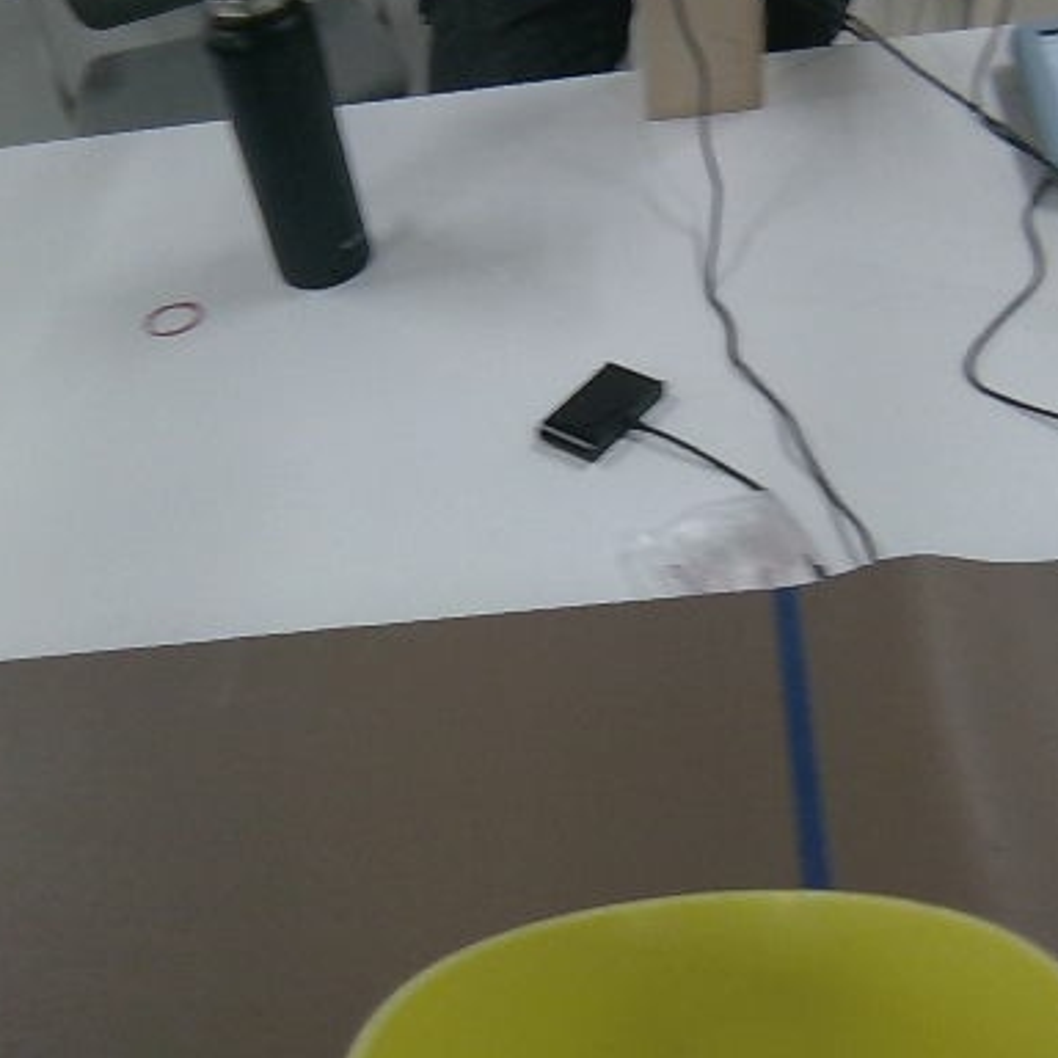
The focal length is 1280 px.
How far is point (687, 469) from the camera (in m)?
0.725
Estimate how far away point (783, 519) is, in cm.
69.1
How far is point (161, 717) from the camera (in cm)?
52.6
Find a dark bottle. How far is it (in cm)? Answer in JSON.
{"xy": [265, 53], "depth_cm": 78.7}
